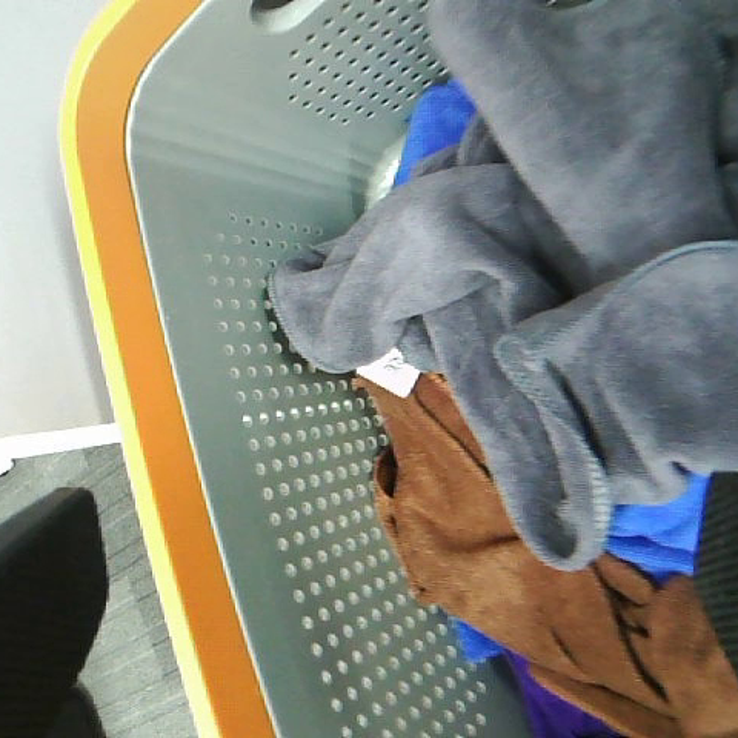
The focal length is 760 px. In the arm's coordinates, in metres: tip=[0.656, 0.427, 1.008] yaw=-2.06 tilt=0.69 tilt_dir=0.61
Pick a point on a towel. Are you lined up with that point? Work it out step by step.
Towel: at (629, 275)
Spot straight below the gripper: (689, 404)
Gap right in the picture ≈ -0.014 m
Gap up in the picture ≈ 0.043 m
Picture right, in the arm's axes = (cos(yaw), sin(yaw)) = (cos(-2.06), sin(-2.06)) = (-0.470, -0.883)
Picture up, in the arm's axes = (-sin(yaw), cos(yaw)) = (0.883, -0.470)
Move = gap right * picture right + gap up * picture up = -0.014 * (-0.470, -0.883) + 0.043 * (0.883, -0.470) = (0.045, -0.008) m
New position = tip + move = (0.656, 0.427) + (0.045, -0.008) = (0.701, 0.419) m
Distance to move = sqrt(0.045^2 + (-0.008)^2) = 0.046 m
Lined up (within 0.02 m)? 0.046 >= 0.02, so no
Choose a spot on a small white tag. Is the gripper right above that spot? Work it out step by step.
Small white tag: at (395, 371)
Spot straight below the gripper: (689, 404)
Gap right in the picture ≈ -0.125 m
Gap up in the picture ≈ 0.000 m
Picture right, in the arm's axes = (cos(yaw), sin(yaw)) = (cos(-2.06), sin(-2.06)) = (-0.470, -0.883)
Picture up, in the arm's axes = (-sin(yaw), cos(yaw)) = (0.883, -0.470)
Move = gap right * picture right + gap up * picture up = -0.125 * (-0.470, -0.883) + 0.000 * (0.883, -0.470) = (0.059, 0.110) m
New position = tip + move = (0.656, 0.427) + (0.059, 0.110) = (0.715, 0.537) m
Distance to move = sqrt(0.059^2 + 0.110^2) = 0.125 m
Lined up (within 0.02 m)? 0.125 >= 0.02, so no
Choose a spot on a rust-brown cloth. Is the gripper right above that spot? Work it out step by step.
Rust-brown cloth: at (491, 537)
Spot straight below the gripper: (689, 404)
Gap right in the picture ≈ -0.086 m
Gap up in the picture ≈ -0.072 m
Picture right, in the arm's axes = (cos(yaw), sin(yaw)) = (cos(-2.06), sin(-2.06)) = (-0.470, -0.883)
Picture up, in the arm's axes = (-sin(yaw), cos(yaw)) = (0.883, -0.470)
Move = gap right * picture right + gap up * picture up = -0.086 * (-0.470, -0.883) + (-0.072) * (0.883, -0.470) = (-0.023, 0.110) m
New position = tip + move = (0.656, 0.427) + (-0.023, 0.110) = (0.633, 0.537) m
Distance to move = sqrt((-0.023)^2 + 0.110^2) = 0.112 m
Lined up (within 0.02 m)? 0.112 >= 0.02, so no
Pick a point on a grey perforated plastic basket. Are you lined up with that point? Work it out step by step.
Grey perforated plastic basket: at (260, 462)
Spot straight below the gripper: (689, 404)
Gap right in the picture ≈ -0.153 m
Gap up in the picture ≈ -0.035 m
Picture right, in the arm's axes = (cos(yaw), sin(yaw)) = (cos(-2.06), sin(-2.06)) = (-0.470, -0.883)
Picture up, in the arm's axes = (-sin(yaw), cos(yaw)) = (0.883, -0.470)
Move = gap right * picture right + gap up * picture up = -0.153 * (-0.470, -0.883) + (-0.035) * (0.883, -0.470) = (0.041, 0.152) m
New position = tip + move = (0.656, 0.427) + (0.041, 0.152) = (0.697, 0.579) m
Distance to move = sqrt(0.041^2 + 0.152^2) = 0.157 m
Lined up (within 0.02 m)? 0.157 >= 0.02, so no
